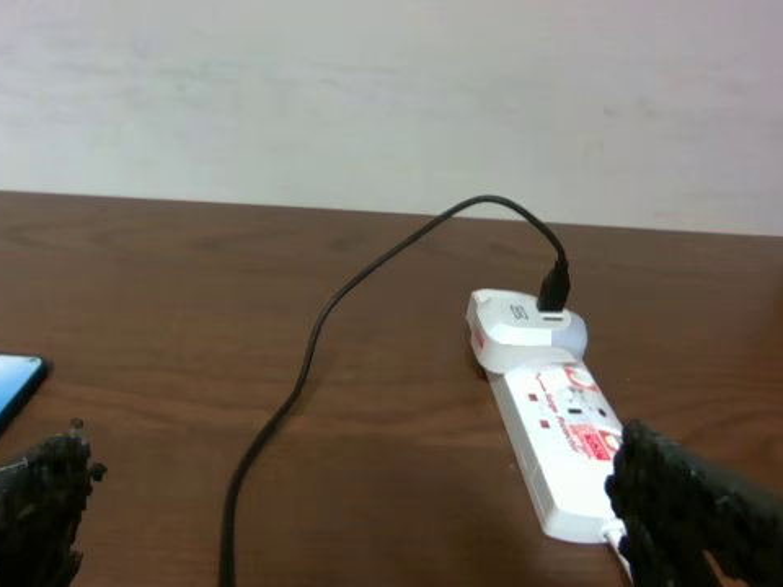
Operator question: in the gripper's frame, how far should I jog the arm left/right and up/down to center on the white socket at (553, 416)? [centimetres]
Move 12.4 cm right and 12.1 cm down.

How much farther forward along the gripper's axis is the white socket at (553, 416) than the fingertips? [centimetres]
17.6 cm in the pointing direction.

